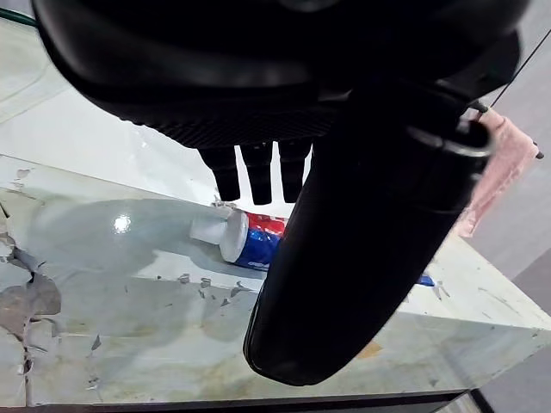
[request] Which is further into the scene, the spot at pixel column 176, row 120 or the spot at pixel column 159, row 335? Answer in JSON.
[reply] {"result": "spot at pixel column 159, row 335"}
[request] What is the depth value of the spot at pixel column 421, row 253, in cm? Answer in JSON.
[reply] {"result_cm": 6.2}
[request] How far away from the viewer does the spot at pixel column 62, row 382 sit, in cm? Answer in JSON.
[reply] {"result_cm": 18.1}
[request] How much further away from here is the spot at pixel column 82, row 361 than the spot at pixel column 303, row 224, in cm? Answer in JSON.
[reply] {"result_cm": 11.3}
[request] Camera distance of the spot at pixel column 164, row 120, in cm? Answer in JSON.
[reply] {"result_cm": 6.5}
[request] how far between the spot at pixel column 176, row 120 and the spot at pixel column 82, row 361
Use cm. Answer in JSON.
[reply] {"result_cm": 19.7}
